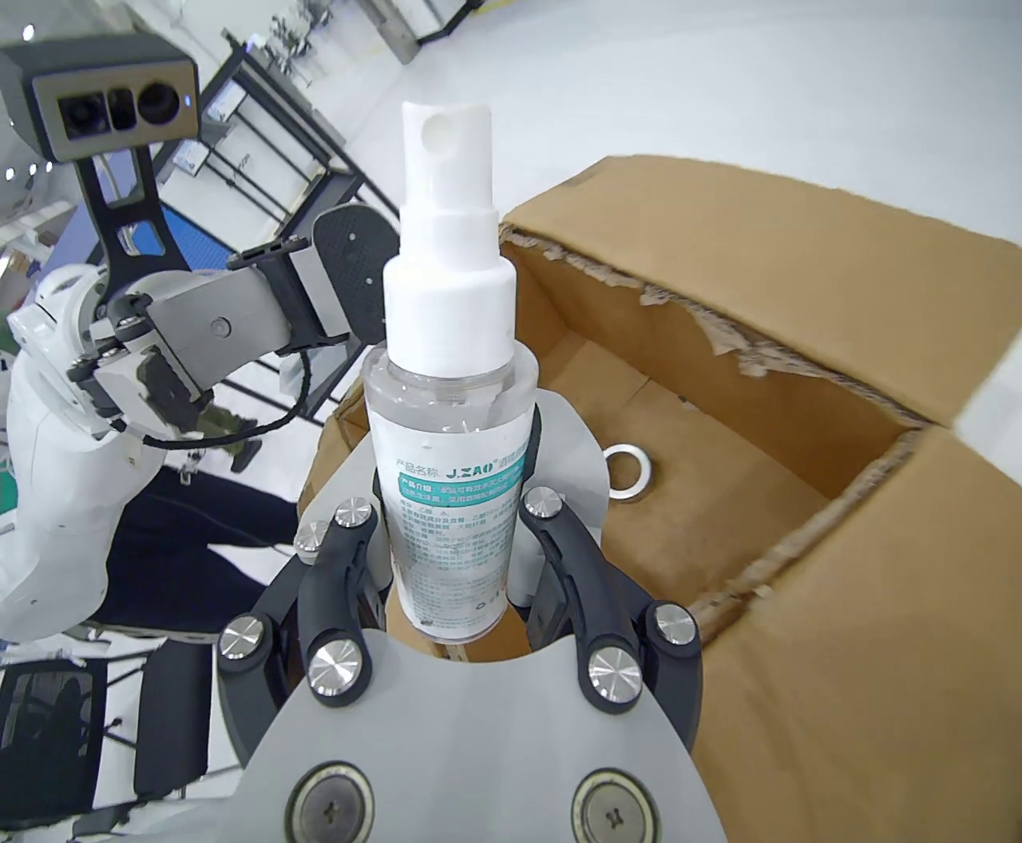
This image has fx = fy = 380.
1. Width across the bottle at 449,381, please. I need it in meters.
about 0.037 m
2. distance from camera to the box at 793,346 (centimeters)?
about 15.9 cm
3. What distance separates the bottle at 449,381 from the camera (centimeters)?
about 7.4 cm
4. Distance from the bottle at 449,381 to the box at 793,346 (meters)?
about 0.166 m
